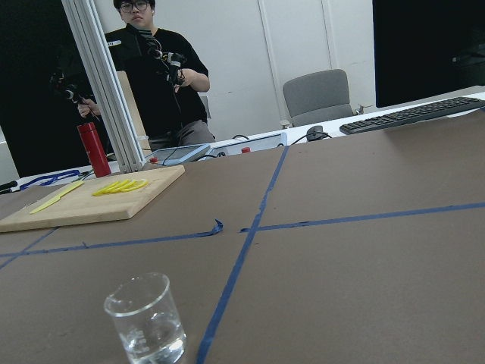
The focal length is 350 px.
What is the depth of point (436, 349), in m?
0.23
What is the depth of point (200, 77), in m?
1.93
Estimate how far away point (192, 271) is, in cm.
39.6
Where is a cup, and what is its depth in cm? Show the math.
Location: (142, 310)
Endpoints: (118, 330), (177, 313)
Apparent size = √((177 - 118)² + (330 - 313)²) = 61 px
Physical size ≈ 4.5 cm
Distance from the camera = focal length · physical size / apparent size = 350 · 4.5 / 61 = 25.8 cm
